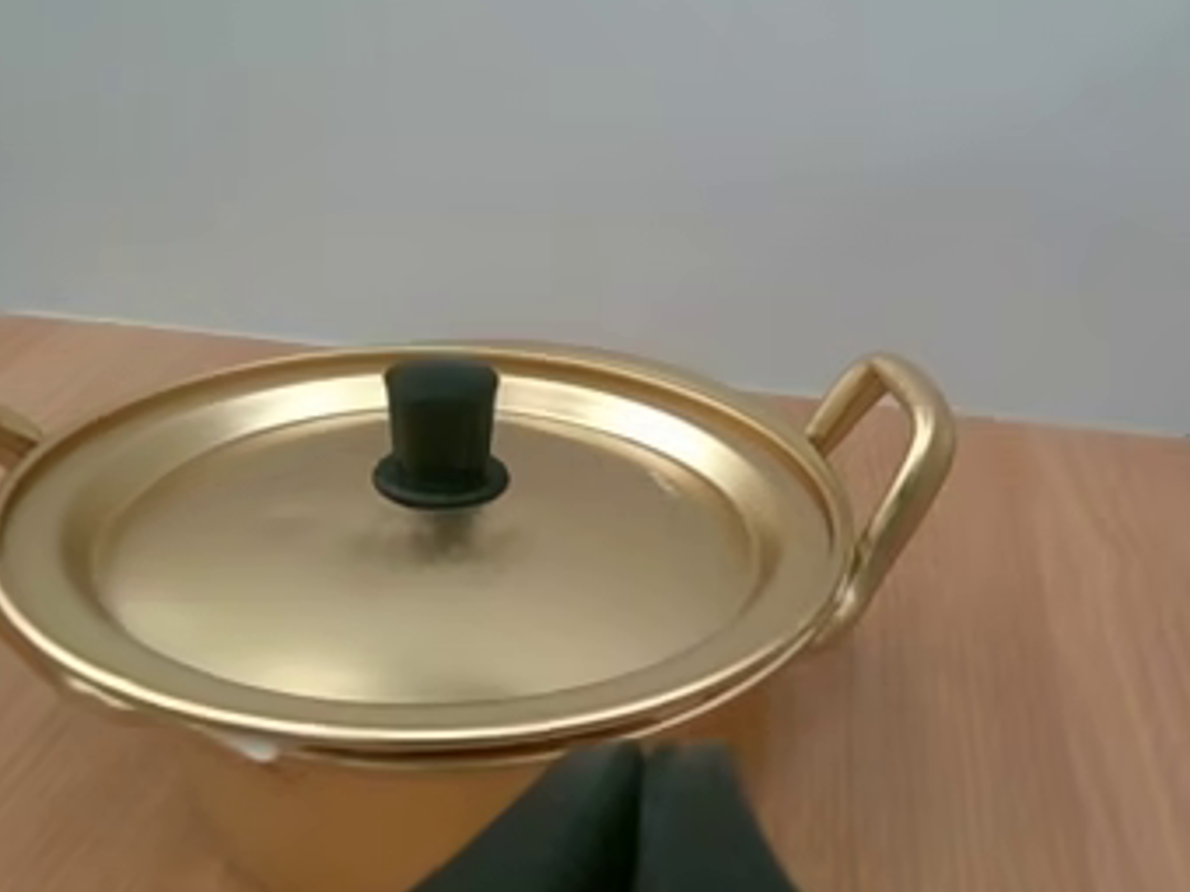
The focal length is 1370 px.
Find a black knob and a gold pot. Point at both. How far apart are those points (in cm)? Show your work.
Black knob: pixel (442, 466), depth ≈ 28.3 cm
Gold pot: pixel (404, 571), depth ≈ 26.1 cm
Difference across the image ≈ 2.0 cm
Depth difference = 28.3 − 26.1 = 2.2 cm
Total distance = √(difference across the image² + depth difference²) = √(2.0² + 2.2²) = 3.0 cm
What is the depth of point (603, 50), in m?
0.445
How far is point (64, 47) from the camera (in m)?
0.456
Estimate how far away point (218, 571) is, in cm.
26.1
